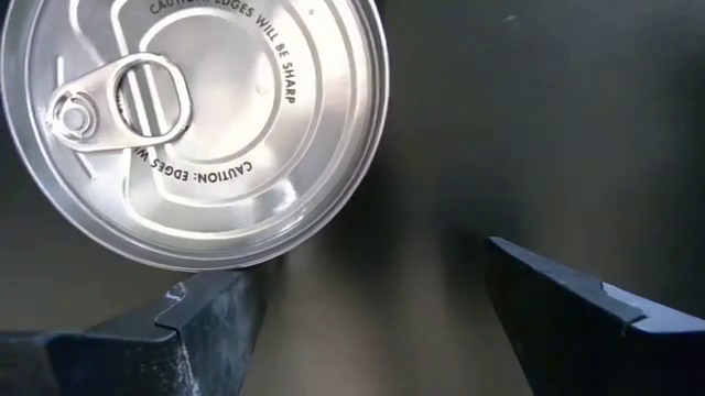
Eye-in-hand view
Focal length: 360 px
camera-nearest of the point at (270, 23) and the point at (425, 230):
point at (270, 23)
distance from camera to the point at (360, 76) (cm):
9.0
distance camera to the point at (596, 101) (cm):
10.9
the point at (369, 239) or the point at (522, 274) farther away:
point at (369, 239)
depth of the point at (56, 180) (cm):
8.6
real distance the point at (596, 101) to the point at (360, 76) (cm):
7.6
spatial distance the point at (56, 180) to the point at (522, 274) (cm):
11.5
